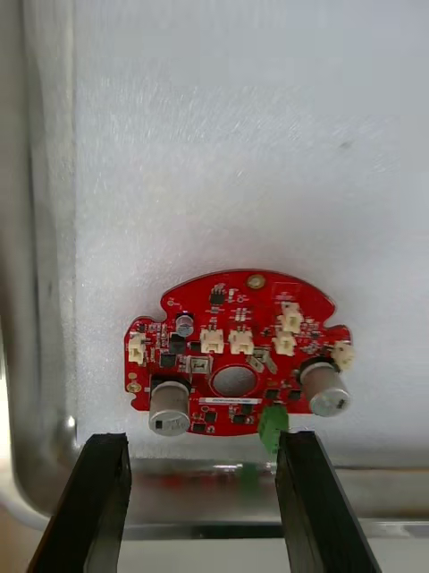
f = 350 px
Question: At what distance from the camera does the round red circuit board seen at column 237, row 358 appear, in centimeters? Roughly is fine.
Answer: 14 centimeters

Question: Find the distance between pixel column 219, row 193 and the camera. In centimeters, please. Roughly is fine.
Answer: 13 centimeters

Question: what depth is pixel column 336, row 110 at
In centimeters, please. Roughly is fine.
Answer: 12 centimeters

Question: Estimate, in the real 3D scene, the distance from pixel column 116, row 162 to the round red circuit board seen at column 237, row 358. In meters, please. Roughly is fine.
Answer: 0.09 meters

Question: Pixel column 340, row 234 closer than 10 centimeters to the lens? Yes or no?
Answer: no

